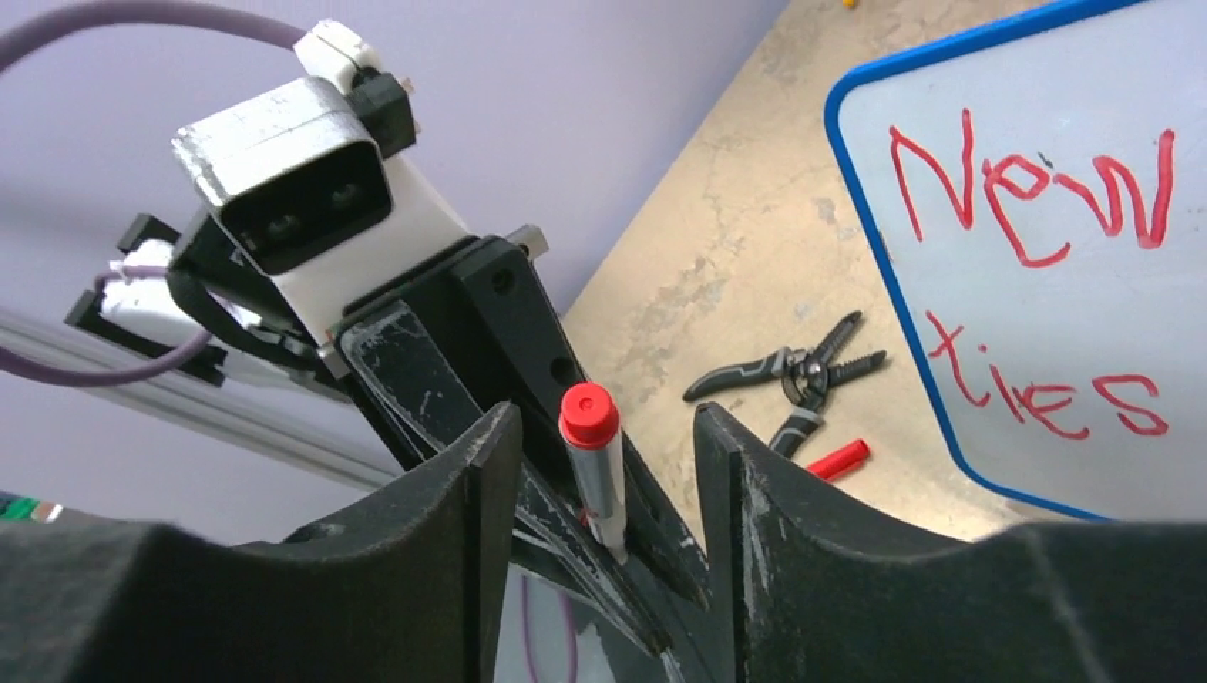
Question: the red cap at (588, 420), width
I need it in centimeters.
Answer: It's about 1.1 centimeters across.

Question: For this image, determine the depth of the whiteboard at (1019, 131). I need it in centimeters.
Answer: Roughly 18.1 centimeters.

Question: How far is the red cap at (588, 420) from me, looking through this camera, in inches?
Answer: Depth: 4.7 inches.

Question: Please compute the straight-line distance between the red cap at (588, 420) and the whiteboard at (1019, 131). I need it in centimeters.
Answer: I get 16.0 centimeters.

